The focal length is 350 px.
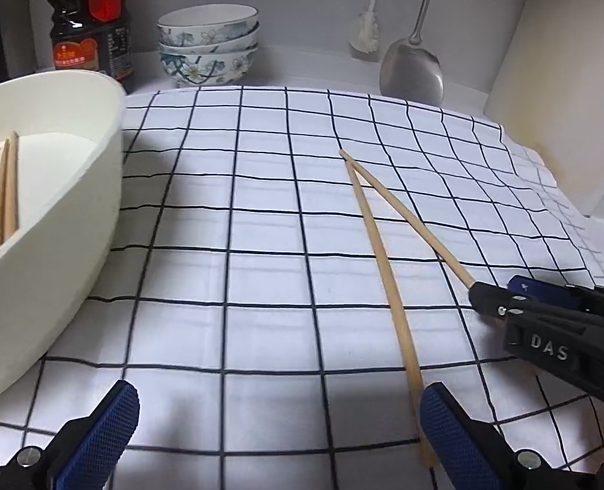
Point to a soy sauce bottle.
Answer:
[91,1]

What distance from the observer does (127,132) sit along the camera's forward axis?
0.960 ft

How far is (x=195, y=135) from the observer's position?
300 millimetres

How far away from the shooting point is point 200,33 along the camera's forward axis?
0.999 feet

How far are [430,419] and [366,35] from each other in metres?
0.48

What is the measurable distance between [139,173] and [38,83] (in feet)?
0.44

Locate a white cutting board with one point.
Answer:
[583, 64]

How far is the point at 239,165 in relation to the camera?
0.894ft

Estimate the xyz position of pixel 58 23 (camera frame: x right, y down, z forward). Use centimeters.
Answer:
(-26.6, -26.7, 26.7)

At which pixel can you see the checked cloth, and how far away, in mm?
[268,258], 208 mm

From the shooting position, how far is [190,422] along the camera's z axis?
0.429ft

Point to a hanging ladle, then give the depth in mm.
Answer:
[411,69], 392 mm

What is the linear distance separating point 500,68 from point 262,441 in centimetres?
63.5

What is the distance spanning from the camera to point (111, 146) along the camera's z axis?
0.455 feet

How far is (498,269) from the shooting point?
0.791 ft

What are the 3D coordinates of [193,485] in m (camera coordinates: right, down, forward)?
(-0.043, 0.095, 0.111)

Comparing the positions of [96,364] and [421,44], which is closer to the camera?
[96,364]

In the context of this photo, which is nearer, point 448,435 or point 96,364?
point 448,435

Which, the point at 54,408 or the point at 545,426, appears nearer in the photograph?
the point at 54,408

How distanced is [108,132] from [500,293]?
22.2 centimetres

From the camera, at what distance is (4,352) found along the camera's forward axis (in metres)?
0.10

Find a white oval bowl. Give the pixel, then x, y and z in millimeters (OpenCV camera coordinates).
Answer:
(62, 269), at (-99, 8, 121)
